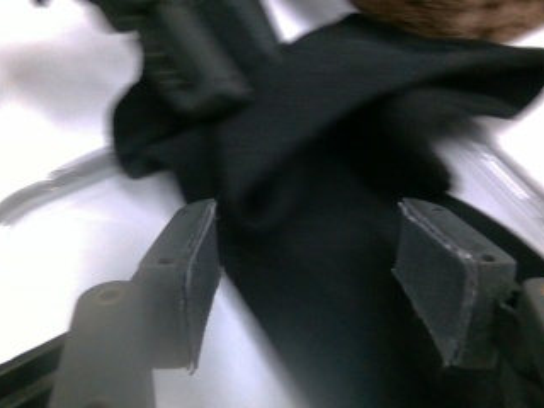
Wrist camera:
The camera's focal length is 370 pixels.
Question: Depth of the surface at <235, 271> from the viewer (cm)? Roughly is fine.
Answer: 11 cm

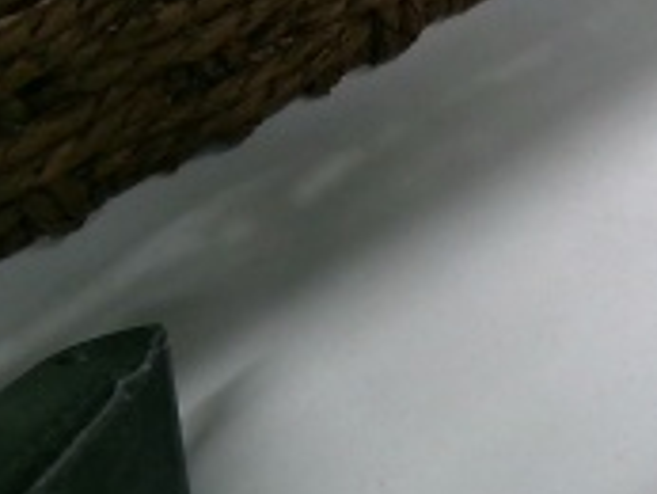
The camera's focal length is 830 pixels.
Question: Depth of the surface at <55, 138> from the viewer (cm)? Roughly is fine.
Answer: 11 cm

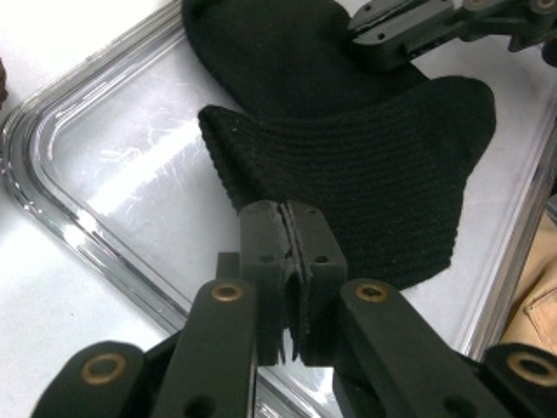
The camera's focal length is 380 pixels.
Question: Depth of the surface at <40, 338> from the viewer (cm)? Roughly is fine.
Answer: 11 cm

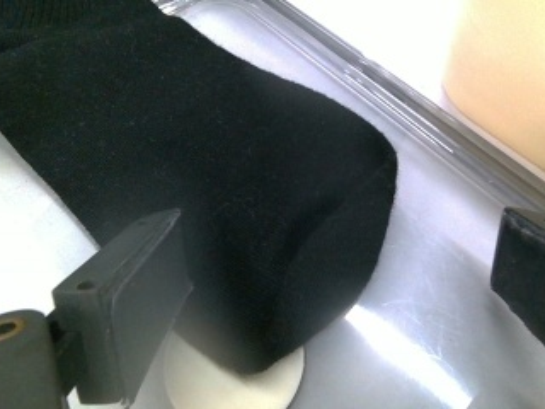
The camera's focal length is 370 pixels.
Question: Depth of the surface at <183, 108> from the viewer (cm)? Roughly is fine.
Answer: 13 cm

